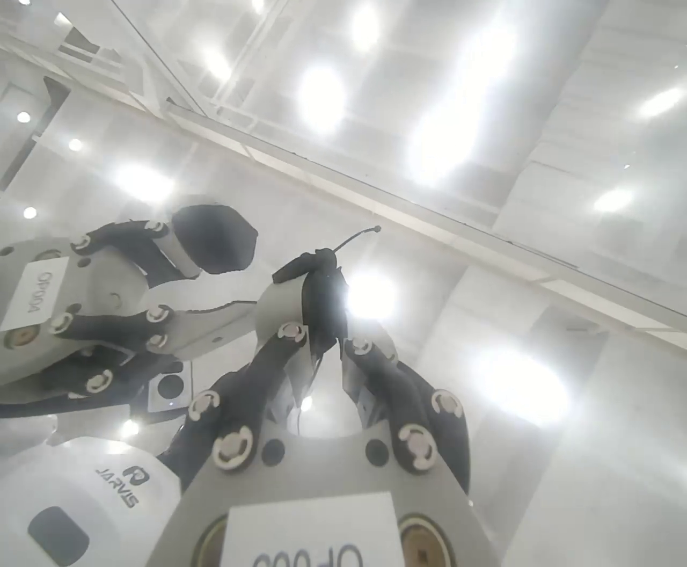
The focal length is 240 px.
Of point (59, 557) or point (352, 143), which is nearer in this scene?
point (59, 557)

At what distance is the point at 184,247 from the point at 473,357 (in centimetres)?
573.9

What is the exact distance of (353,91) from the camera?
184.90 inches

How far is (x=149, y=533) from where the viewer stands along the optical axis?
0.983 ft

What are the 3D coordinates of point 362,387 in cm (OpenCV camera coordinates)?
(1.2, 4.0, 9.0)

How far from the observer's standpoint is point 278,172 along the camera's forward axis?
4.785 metres

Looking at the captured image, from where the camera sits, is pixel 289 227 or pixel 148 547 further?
pixel 289 227

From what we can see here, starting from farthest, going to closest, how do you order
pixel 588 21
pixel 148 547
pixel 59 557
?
pixel 588 21
pixel 148 547
pixel 59 557

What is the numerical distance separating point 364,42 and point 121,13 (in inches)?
161.47

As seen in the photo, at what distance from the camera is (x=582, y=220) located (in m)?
4.118

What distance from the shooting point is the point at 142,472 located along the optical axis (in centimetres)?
34.7

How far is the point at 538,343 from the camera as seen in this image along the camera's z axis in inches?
184.16

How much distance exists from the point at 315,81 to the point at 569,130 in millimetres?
4582

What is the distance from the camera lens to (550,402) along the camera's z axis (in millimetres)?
4551

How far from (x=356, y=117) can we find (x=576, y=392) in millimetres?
6704

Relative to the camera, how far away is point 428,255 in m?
5.082

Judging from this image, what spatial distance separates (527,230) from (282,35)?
605.0 centimetres

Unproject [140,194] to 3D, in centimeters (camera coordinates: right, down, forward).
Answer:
(-349.5, -160.6, 441.1)

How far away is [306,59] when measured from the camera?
186.22 inches

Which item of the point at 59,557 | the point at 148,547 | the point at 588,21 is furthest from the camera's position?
the point at 588,21

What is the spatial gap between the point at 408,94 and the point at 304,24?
252.9 centimetres

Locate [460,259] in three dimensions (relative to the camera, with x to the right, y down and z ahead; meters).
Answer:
(2.696, -0.472, 4.966)
